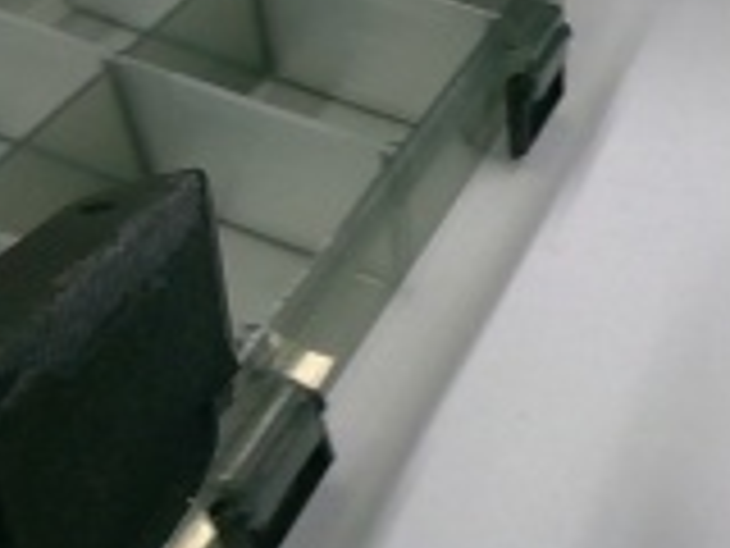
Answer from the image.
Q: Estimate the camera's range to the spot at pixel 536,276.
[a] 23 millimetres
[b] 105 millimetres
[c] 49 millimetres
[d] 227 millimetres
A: [d]
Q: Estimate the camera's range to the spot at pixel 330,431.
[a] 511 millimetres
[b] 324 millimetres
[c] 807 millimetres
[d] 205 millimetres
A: [d]
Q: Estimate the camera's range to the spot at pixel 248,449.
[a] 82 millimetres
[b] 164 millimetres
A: [b]
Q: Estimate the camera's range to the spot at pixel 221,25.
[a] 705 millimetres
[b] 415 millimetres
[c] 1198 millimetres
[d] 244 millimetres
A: [d]
